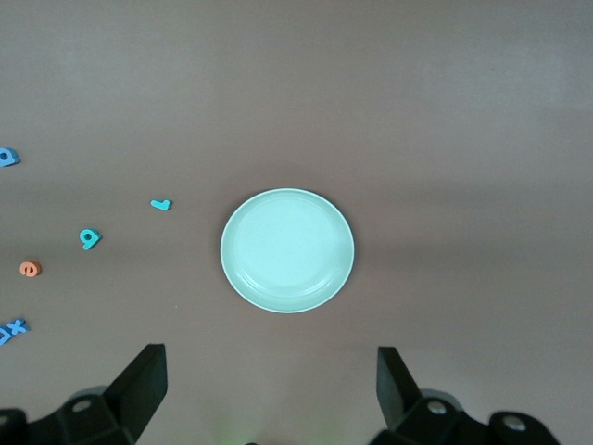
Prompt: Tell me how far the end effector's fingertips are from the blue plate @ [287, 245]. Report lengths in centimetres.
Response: around 38.7 centimetres

